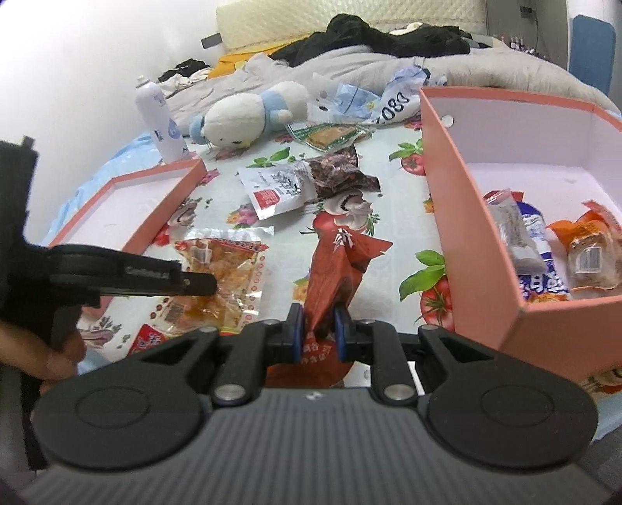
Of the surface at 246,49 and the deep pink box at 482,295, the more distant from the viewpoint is the surface at 246,49.
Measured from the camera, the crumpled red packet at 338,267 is 0.14 meters away.
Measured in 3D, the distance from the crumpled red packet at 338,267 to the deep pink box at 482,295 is 0.08 meters.
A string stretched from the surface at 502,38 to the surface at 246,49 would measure 1.76 meters.
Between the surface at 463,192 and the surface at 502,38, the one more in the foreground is the surface at 463,192.
